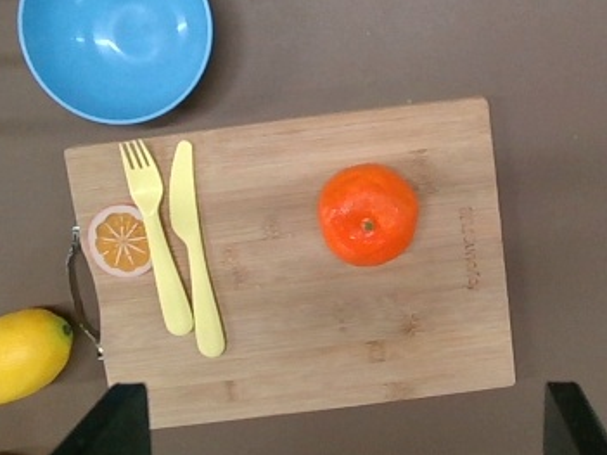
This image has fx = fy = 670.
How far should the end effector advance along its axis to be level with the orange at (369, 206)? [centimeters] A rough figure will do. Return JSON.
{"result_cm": 30}
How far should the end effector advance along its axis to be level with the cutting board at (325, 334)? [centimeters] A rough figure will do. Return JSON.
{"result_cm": 36}
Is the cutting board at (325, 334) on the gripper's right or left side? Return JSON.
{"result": "left"}
